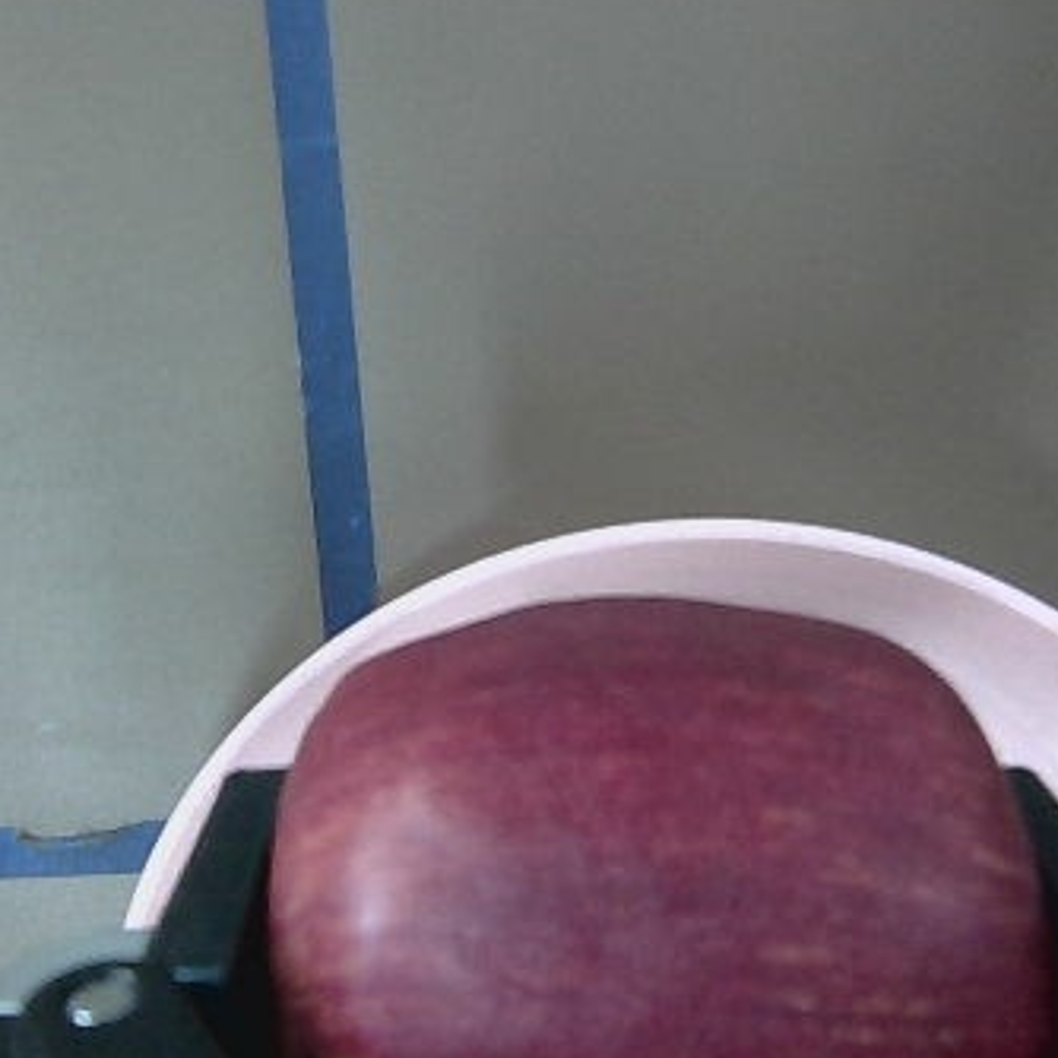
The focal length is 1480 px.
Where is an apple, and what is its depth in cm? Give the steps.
Position in the image: (663, 923)
Edges: (270, 923), (1043, 923)
Size in the image = 1043 - 270 = 773 px
True size ≈ 6.5 cm
Depth = focal length × true size / size in the image = 1480 × 6.5 / 773 = 12.4 cm
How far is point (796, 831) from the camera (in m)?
0.125
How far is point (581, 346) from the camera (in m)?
0.248
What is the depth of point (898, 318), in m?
0.244
